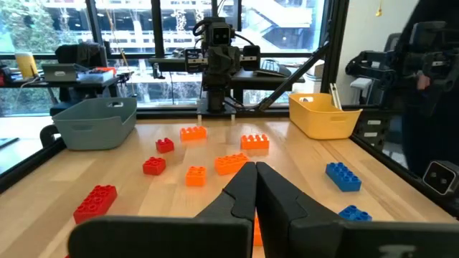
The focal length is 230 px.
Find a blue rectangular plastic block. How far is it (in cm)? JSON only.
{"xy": [346, 180], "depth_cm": 39.6}
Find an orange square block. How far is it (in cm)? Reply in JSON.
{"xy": [195, 132], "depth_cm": 60.3}
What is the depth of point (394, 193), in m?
0.394
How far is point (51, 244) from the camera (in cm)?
29.1
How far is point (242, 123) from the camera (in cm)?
71.4
